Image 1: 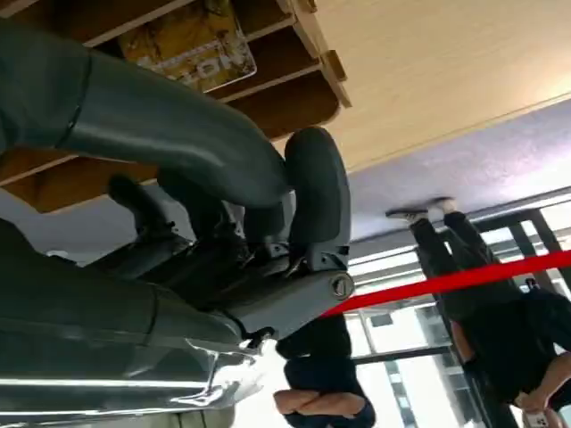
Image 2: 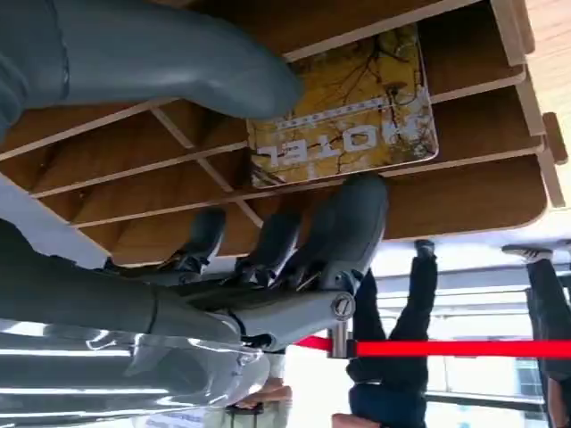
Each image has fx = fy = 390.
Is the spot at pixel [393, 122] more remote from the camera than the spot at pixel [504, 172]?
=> No
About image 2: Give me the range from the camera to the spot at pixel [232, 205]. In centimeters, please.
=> ~20.1cm
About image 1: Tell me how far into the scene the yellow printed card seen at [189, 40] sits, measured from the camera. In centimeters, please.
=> ~18.8cm
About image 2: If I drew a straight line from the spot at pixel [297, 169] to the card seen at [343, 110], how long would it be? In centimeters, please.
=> ~2.4cm
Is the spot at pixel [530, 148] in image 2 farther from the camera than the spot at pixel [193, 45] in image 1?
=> No
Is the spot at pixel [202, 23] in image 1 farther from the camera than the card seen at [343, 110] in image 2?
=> Yes
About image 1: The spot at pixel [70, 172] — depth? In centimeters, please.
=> ~26.4cm
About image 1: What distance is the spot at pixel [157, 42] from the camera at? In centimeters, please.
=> ~19.0cm
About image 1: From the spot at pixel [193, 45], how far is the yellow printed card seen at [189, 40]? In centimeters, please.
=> ~0.3cm
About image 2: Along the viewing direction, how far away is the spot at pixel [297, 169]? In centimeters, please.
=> ~13.2cm
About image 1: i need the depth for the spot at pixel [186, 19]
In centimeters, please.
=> ~18.6cm
